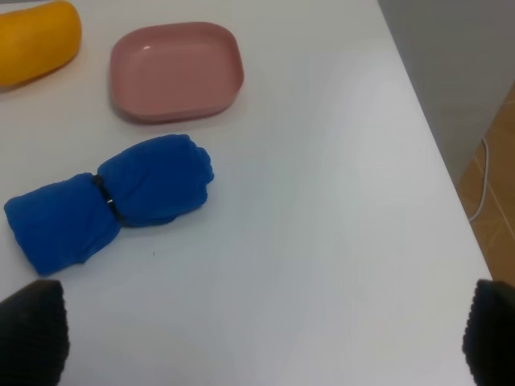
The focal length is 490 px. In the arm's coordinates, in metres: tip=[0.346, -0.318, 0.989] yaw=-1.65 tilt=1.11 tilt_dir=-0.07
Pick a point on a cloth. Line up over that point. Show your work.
Cloth: at (113, 201)
Where the gripper would land: below the picture
Error right in the picture: about -0.112 m
Error up in the picture: about 0.197 m
Picture right, in the arm's axes = (cos(yaw), sin(yaw)) = (cos(-1.65), sin(-1.65)) = (-0.079, -0.997)
Picture up, in the arm's axes = (-sin(yaw), cos(yaw)) = (0.997, -0.079)
Move = error right * picture right + error up * picture up = -0.112 * (-0.079, -0.997) + 0.197 * (0.997, -0.079) = (0.205, 0.096) m
Target = tip + move = (0.346, -0.318) + (0.205, 0.096) = (0.551, -0.222) m
Distance to move = sqrt(0.205^2 + 0.096^2) = 0.226 m
Lined up before moving (within 0.02 m)? 0.226 >= 0.02, so no
